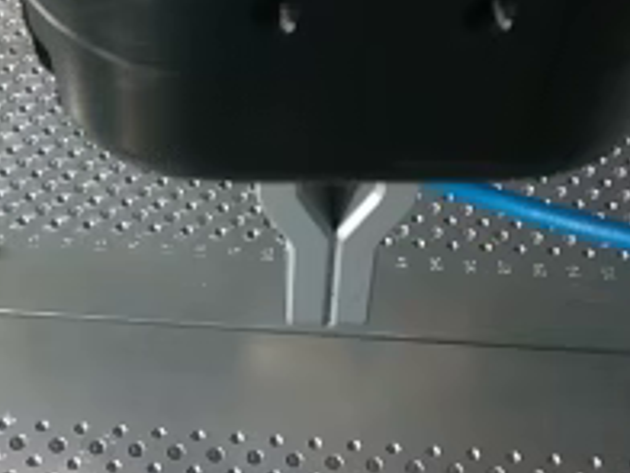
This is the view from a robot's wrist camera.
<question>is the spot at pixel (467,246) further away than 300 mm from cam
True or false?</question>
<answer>true</answer>
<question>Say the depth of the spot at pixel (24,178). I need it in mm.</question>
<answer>606 mm</answer>
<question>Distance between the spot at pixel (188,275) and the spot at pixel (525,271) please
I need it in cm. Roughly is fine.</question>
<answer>20 cm</answer>
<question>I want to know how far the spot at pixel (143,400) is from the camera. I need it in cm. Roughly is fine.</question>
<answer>50 cm</answer>
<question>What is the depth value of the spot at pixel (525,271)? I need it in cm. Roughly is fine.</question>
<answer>58 cm</answer>
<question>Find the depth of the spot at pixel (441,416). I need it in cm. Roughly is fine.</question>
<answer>51 cm</answer>
